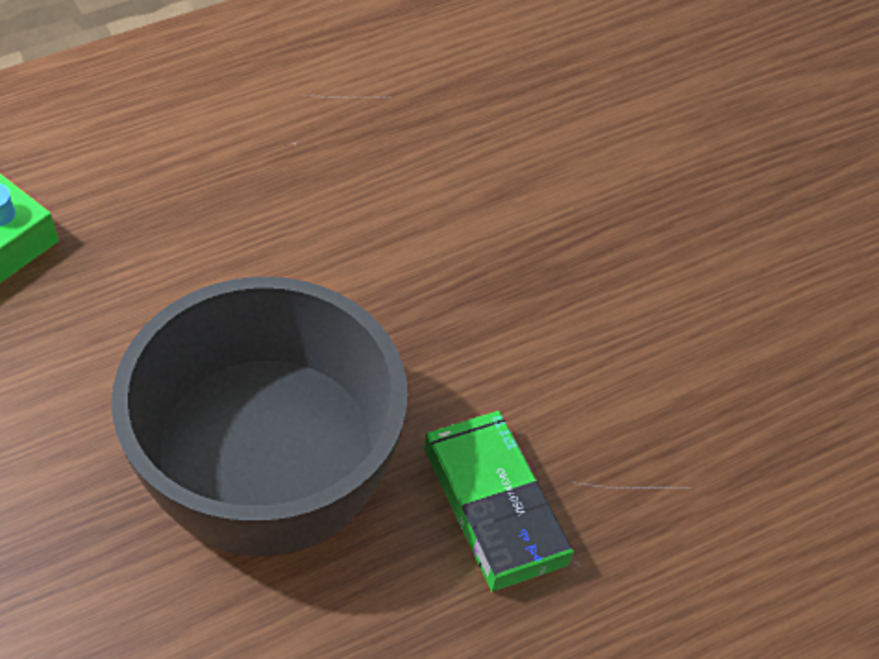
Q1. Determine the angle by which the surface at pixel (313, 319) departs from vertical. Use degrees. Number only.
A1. 8

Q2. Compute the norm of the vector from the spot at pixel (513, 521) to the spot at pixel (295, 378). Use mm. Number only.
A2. 90

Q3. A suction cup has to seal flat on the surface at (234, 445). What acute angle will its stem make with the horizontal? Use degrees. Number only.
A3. 90

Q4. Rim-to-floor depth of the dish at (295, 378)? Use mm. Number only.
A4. 32

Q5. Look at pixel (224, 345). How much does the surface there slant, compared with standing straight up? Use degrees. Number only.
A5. 13

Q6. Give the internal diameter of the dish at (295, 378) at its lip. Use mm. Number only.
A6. 80

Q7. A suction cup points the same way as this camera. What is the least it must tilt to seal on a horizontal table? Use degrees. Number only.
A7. 38

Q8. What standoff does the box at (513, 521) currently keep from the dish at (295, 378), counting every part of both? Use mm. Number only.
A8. 11

